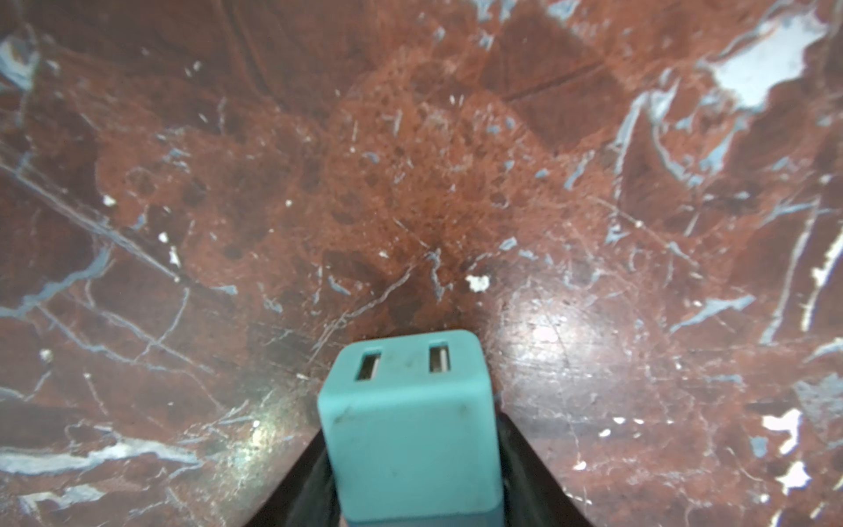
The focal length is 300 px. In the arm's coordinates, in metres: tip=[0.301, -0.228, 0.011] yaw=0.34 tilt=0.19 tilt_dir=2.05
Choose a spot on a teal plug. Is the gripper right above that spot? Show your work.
Teal plug: at (404, 401)
Where the gripper would land: (417, 433)
Gap right in the picture ≈ -0.002 m
Gap up in the picture ≈ 0.029 m
Picture right, in the arm's axes = (cos(yaw), sin(yaw)) = (cos(0.34), sin(0.34)) = (0.943, 0.333)
Picture up, in the arm's axes = (-sin(yaw), cos(yaw)) = (-0.333, 0.943)
Move = gap right * picture right + gap up * picture up = -0.002 * (0.943, 0.333) + 0.029 * (-0.333, 0.943) = (-0.012, 0.027) m
New position = tip + move = (0.301, -0.228) + (-0.012, 0.027) = (0.289, -0.201) m
Distance to move = sqrt((-0.012)^2 + 0.027^2) = 0.030 m
Lined up (within 0.02 m)? 0.030 >= 0.02, so no
